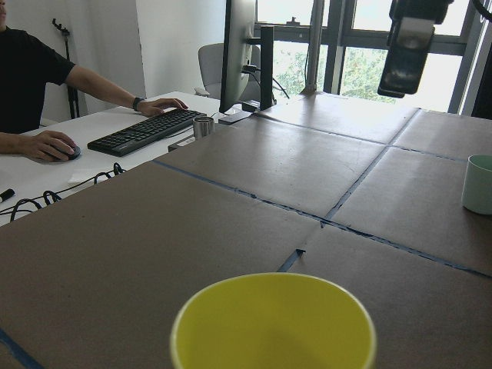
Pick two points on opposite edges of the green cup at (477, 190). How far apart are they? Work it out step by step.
True size ≈ 9.6 cm
Opposite edges: (477, 155), (477, 212)
Size in pixels = 212 − 155 = 57 px
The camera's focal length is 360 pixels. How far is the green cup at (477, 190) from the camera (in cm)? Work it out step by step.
Depth = focal length × true size / size in pixels = 360 × 9.6 / 57 = 60.6 cm
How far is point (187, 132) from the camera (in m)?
1.19
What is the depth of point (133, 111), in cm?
137.8
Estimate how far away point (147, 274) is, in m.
0.46
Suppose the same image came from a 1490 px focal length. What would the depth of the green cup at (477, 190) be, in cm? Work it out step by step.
Depth = focal length × true size / size in pixels = 1490 × 9.6 / 57 = 250.9 cm
